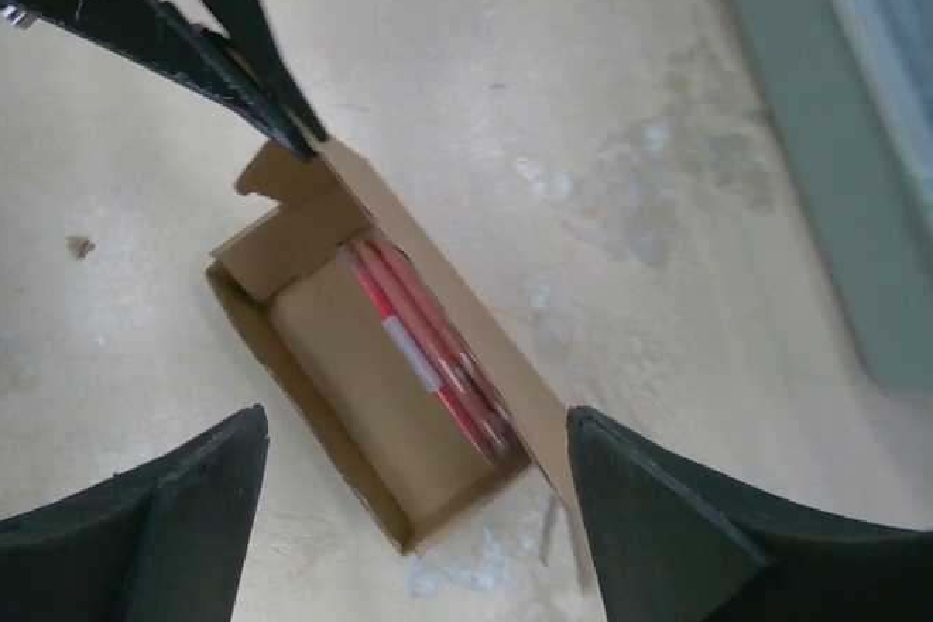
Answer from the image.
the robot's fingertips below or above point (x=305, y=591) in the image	Above.
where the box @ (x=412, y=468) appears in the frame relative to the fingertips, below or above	Below.
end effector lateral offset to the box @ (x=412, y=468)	Left 6 mm.
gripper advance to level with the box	84 mm.
